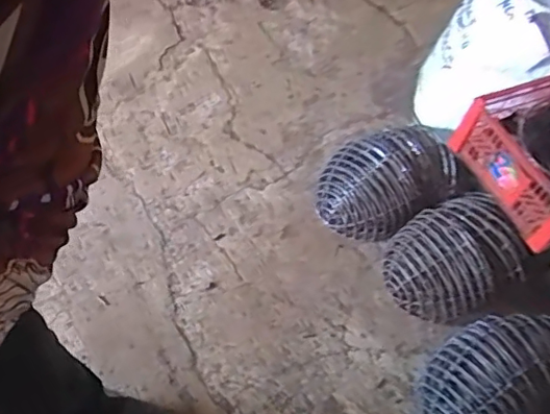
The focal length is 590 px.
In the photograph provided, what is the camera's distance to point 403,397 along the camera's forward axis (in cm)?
121.3

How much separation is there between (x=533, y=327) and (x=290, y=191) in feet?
1.953

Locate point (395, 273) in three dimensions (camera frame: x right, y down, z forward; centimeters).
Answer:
(25.9, 14.7, 131.4)

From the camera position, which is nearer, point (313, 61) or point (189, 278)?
point (189, 278)

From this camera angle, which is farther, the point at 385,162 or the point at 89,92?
the point at 385,162

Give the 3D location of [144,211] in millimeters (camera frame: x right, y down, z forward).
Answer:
(-311, 10, 1380)

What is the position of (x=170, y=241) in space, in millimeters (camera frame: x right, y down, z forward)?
(-242, 79, 1343)

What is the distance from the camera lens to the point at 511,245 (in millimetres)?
1284

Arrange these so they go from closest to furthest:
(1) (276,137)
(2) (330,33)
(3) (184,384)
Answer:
(3) (184,384) < (1) (276,137) < (2) (330,33)

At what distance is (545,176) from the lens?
1.175m

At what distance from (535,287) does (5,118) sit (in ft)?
4.335

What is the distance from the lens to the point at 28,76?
0.223 m

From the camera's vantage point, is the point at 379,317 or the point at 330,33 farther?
the point at 330,33

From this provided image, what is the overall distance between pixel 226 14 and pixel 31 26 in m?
1.575

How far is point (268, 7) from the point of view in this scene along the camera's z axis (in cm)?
172.1

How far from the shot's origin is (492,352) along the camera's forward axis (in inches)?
44.85

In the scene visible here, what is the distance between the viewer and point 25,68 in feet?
0.720

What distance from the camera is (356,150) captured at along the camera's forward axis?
1.405 meters

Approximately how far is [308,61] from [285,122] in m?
0.217

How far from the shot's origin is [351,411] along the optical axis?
3.930 feet

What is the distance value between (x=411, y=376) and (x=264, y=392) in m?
0.307

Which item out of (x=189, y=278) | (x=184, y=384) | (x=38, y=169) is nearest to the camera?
(x=38, y=169)

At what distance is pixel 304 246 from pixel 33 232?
3.707 feet
